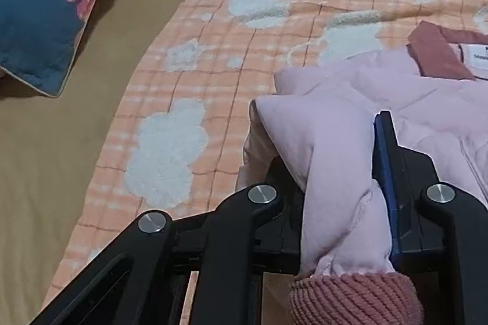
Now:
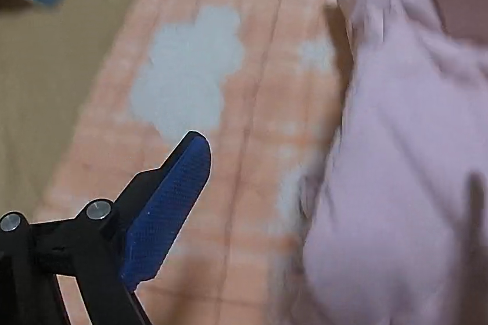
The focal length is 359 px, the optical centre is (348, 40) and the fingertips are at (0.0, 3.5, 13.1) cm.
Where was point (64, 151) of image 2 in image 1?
[79, 216]
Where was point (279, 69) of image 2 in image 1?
[233, 153]
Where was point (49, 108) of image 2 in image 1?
[63, 182]
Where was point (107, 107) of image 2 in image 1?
[108, 183]
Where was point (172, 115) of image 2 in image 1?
[156, 189]
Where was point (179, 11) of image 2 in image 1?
[158, 104]
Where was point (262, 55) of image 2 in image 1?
[220, 142]
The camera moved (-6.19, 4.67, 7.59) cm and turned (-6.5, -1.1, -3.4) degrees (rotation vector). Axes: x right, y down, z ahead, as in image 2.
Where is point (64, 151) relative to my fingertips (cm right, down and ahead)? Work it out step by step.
In image 1: (79, 216)
Lens distortion: too large to triangulate
Estimated depth ≈ 19.5 cm
Right of the camera ≈ -21.1 cm
Down from the camera ≈ 8.3 cm
From the fingertips = (right, down, depth) - fingertips = (-21.1, 8.3, 19.5) - (0.0, 3.5, 13.1) = (-21.1, 4.8, 6.4) cm
Between the fingers? no
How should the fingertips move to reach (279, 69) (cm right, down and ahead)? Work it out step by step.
In image 1: (233, 153)
Lens distortion: too large to triangulate
Estimated depth ≈ 27.8 cm
Right of the camera = (x - centre x) × depth / focal length = (279 - 348) × 27.8 / 359 = -5.3 cm
Down from the camera = (y - centre y) × depth / focal length = (69 - 40) × 27.8 / 359 = 2.2 cm
From the fingertips = (right, down, depth) - fingertips = (-5.3, 2.2, 27.8) - (0.0, 3.5, 13.1) = (-5.3, -1.3, 14.7) cm
Between the fingers? no
